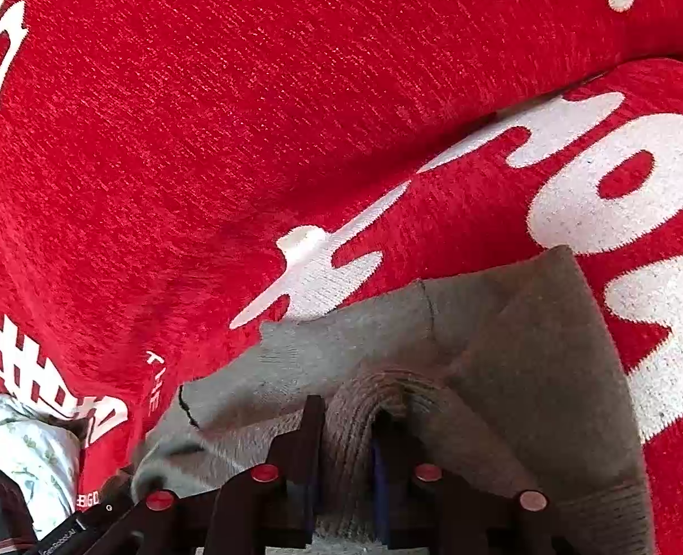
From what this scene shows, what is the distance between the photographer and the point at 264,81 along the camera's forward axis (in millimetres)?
148

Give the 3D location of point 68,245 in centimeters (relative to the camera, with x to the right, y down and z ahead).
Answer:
(-22.1, -3.4, 21.6)

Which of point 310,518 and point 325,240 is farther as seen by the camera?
point 325,240

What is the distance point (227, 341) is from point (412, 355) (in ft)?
0.609

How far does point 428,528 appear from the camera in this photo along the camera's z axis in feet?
0.192

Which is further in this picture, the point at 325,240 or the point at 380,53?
the point at 325,240

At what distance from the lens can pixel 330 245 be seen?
0.797 feet

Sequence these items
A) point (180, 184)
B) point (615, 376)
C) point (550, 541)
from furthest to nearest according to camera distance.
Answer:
point (180, 184)
point (615, 376)
point (550, 541)

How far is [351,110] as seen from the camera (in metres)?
0.161

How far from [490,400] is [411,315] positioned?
0.191ft

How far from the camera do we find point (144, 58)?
0.137 m

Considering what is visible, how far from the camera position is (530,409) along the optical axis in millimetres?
88

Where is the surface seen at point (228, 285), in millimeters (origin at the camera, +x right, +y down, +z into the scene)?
(-94, 5, 278)

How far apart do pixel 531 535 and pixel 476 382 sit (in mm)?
58

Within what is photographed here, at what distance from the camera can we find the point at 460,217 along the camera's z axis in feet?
0.586

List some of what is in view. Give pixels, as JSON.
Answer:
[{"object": "patterned cloth", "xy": [23, 454]}]

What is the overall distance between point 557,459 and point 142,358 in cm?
42.9

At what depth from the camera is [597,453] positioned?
0.224 feet
